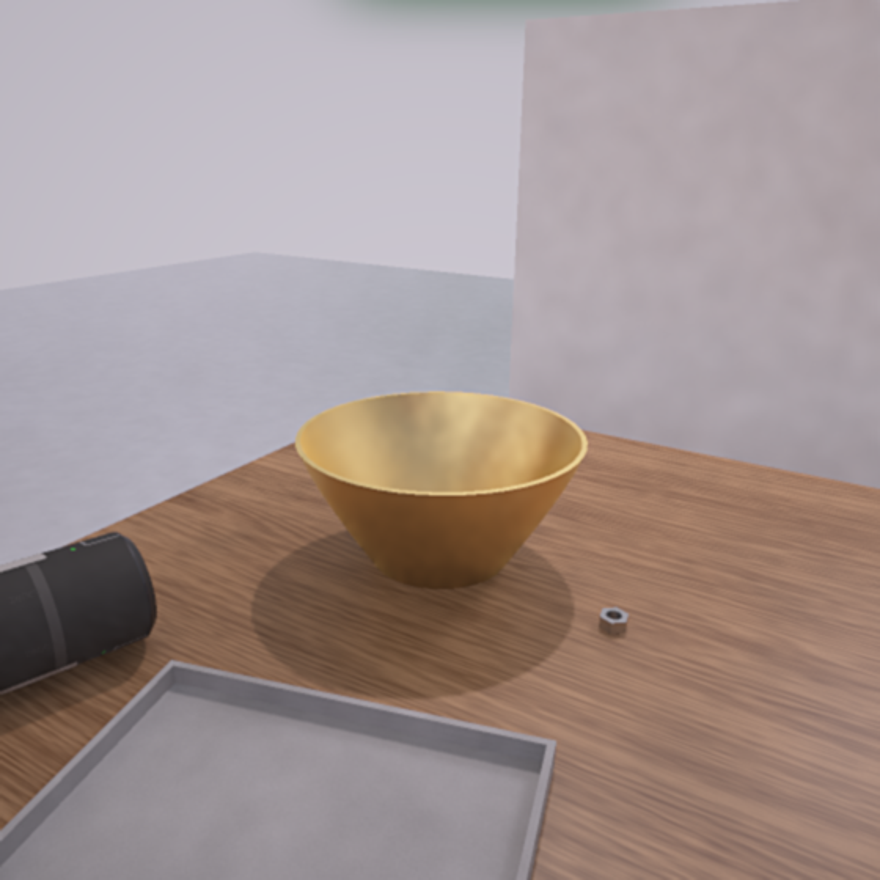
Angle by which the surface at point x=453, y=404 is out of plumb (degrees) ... 21
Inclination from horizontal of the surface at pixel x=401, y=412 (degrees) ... 67
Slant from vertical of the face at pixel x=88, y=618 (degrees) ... 12
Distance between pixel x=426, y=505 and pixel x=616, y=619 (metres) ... 0.112
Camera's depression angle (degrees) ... 21
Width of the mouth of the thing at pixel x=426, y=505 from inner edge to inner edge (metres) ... 0.154
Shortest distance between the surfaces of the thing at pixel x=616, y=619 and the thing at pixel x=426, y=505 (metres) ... 0.053
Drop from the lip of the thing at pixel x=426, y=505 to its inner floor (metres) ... 0.071
